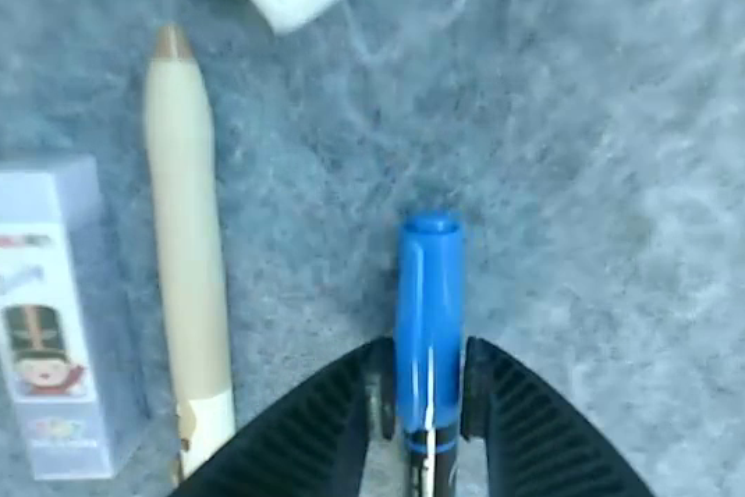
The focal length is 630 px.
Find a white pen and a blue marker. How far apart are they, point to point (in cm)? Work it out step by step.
White pen: pixel (180, 139), depth: about 11.1 cm
Blue marker: pixel (430, 251), depth: about 11.5 cm
Gap in the image plane: about 4.8 cm
Depth gap = 11.5 - 11.1 = 0.4 cm
Distance = sqrt(gap in the image plane^2 + depth gap^2) = sqrt(4.8^2 + 0.4^2) = 4.8 cm
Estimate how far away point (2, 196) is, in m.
0.106
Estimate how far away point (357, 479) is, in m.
0.109
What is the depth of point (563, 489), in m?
0.087
